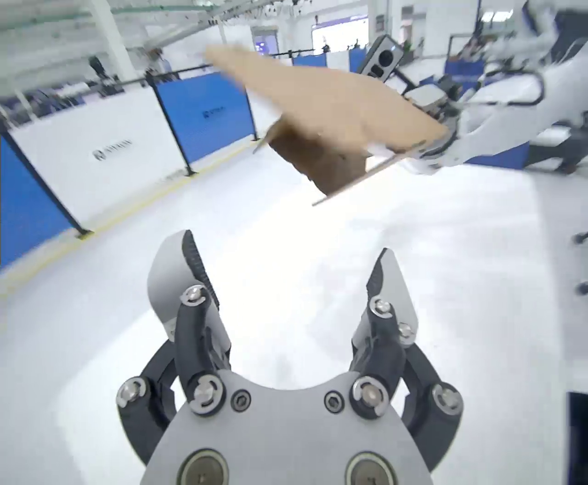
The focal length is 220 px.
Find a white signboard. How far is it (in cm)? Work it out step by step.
Position in the image: (101, 152)
Opposite edges: (80, 106), (122, 202)
Size in the image = sqrt((122 - 80)^2 + (202 - 106)^2) = 105 px
Actual size ≈ 92.1 cm
Distance from the camera = focal length * actual size / size in the image = 220 * 92.1 / 105 = 193.0 cm
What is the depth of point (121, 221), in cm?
213.2
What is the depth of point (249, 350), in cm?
31.9
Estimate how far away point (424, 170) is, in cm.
37.5
